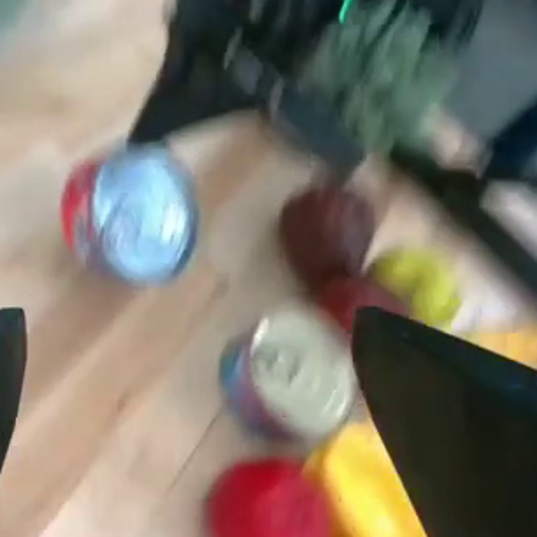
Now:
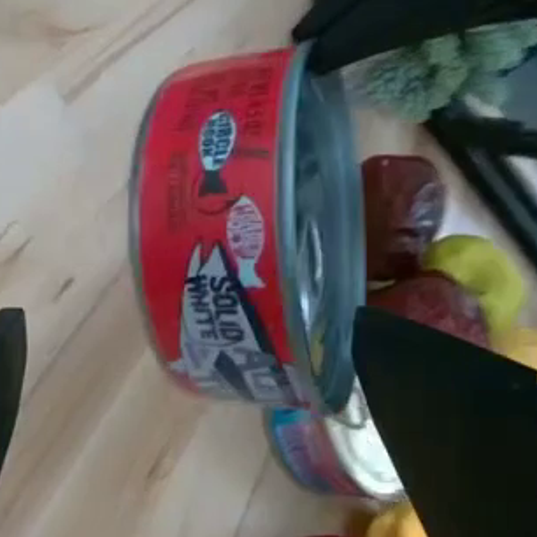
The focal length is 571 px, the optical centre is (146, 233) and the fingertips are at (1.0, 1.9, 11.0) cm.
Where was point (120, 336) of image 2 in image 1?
[98, 303]
